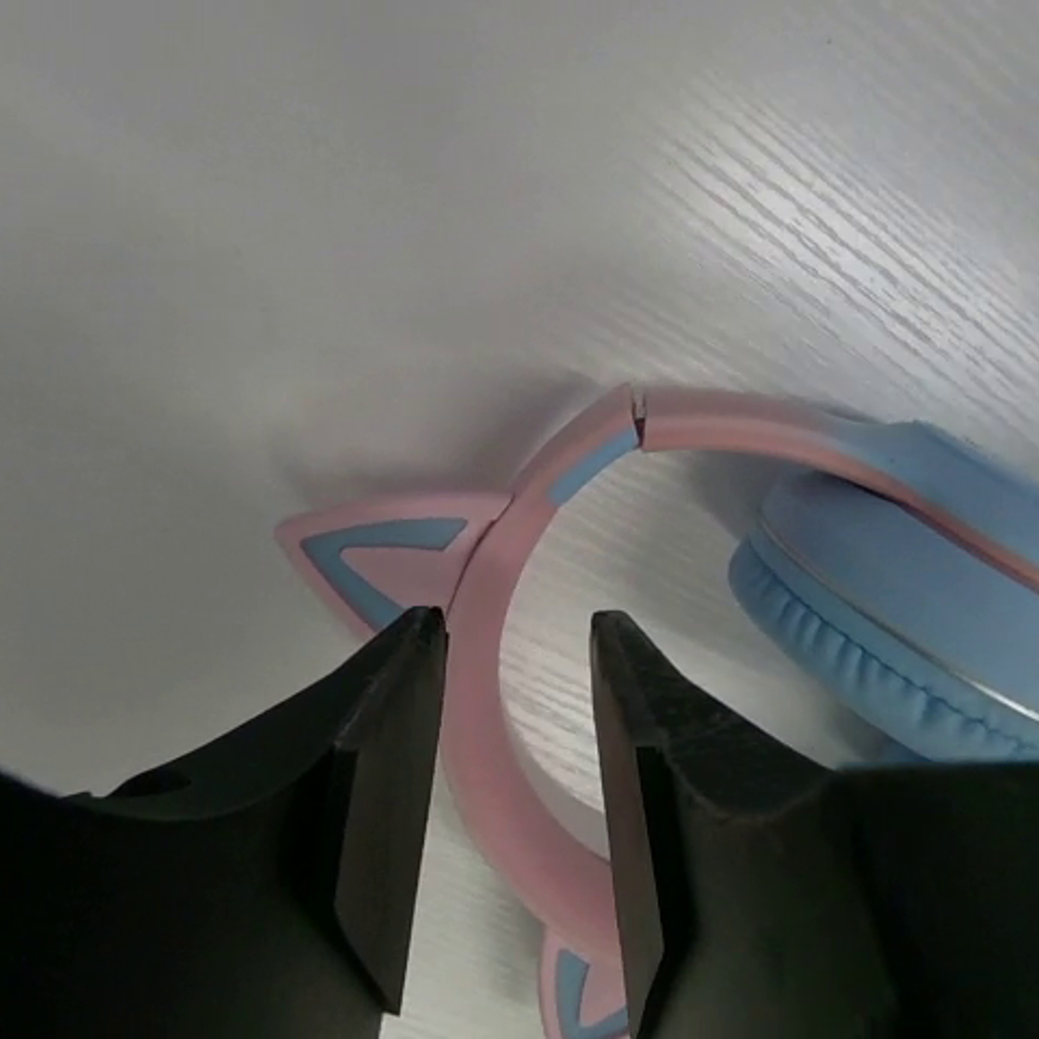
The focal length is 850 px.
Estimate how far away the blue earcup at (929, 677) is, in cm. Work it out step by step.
Physical size ≈ 3.6 cm
Edges: (897, 739), (988, 567)
Size in pixels = √((988 - 897)² + (739 - 567)²) = 195 px
Distance = focal length · physical size / size in pixels = 850 · 3.6 / 195 = 15.7 cm
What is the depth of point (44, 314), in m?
0.185
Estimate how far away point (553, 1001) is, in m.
0.229
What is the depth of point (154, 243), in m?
0.183
